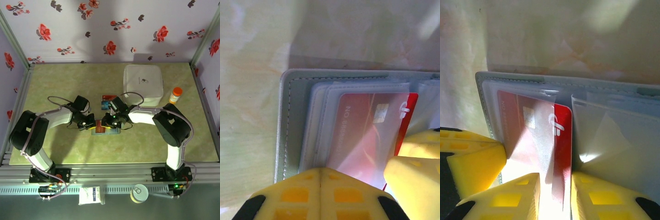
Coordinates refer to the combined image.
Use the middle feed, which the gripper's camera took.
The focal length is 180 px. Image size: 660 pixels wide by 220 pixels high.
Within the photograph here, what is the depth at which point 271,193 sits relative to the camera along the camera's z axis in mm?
64

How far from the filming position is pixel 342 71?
84mm

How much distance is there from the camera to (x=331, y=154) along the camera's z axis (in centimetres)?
9.2

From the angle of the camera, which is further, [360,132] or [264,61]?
[360,132]

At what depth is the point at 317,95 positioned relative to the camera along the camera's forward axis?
74 mm

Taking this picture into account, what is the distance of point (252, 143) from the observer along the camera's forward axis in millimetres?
74

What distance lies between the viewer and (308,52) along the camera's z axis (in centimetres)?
7.2

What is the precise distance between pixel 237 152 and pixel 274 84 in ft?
0.10

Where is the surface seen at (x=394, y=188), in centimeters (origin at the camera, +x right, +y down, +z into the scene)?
(3.6, 4.4, 10.2)

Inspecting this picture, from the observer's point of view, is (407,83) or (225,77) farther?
(407,83)

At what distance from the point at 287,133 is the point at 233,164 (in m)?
0.03

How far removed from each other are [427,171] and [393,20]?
0.07 metres

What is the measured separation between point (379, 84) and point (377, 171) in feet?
0.21

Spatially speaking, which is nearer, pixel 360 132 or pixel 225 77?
pixel 225 77

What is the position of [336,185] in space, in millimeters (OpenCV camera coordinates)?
(3, 30, 72)

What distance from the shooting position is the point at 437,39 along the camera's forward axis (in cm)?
11.5

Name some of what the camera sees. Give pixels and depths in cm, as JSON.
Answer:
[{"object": "red card", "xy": [364, 133], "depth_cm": 9.9}]

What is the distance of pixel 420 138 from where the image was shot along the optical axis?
0.12m
